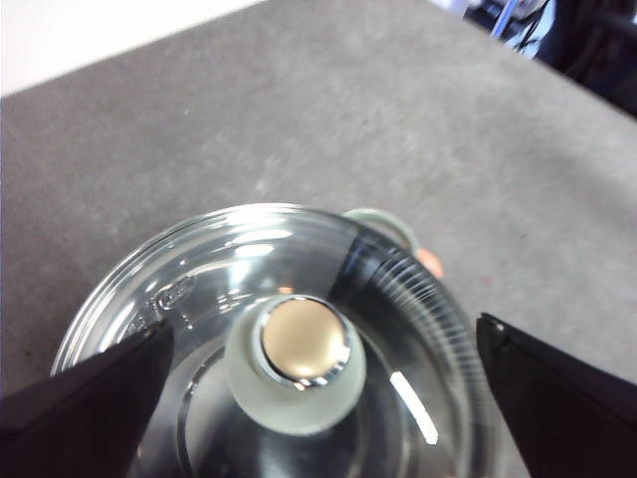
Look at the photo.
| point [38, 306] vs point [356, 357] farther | Point [38, 306]. |
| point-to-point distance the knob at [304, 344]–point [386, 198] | 34.6 cm. |
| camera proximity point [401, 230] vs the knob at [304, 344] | The knob at [304, 344]. |
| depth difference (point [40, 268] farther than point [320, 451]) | 6.6 cm. |
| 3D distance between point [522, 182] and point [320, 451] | 42.4 cm. |
